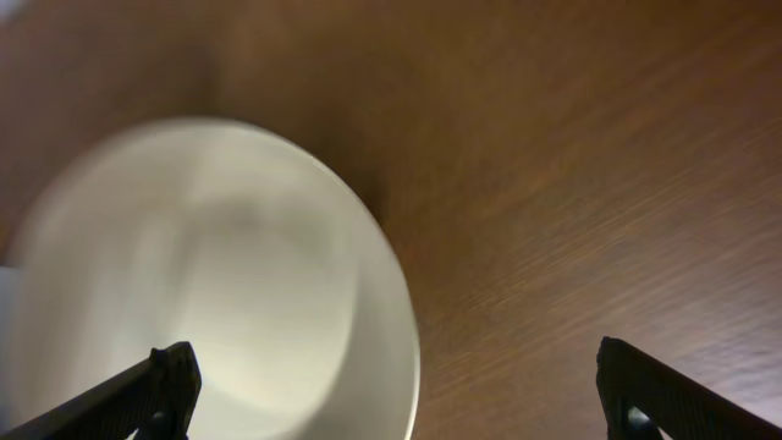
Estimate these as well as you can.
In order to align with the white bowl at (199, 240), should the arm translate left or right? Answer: left
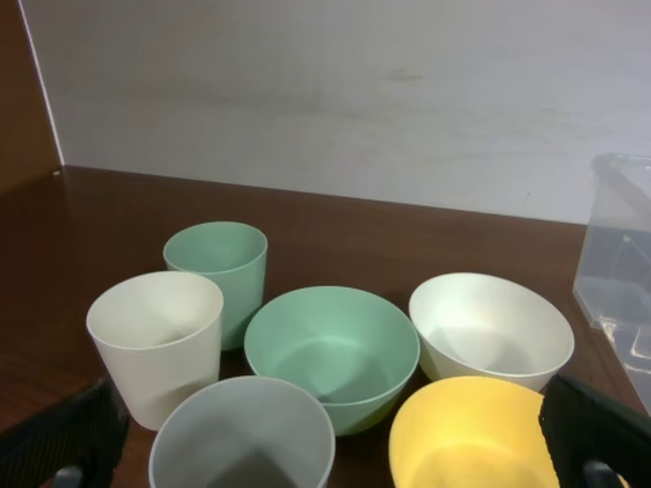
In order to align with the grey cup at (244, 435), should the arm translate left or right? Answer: left
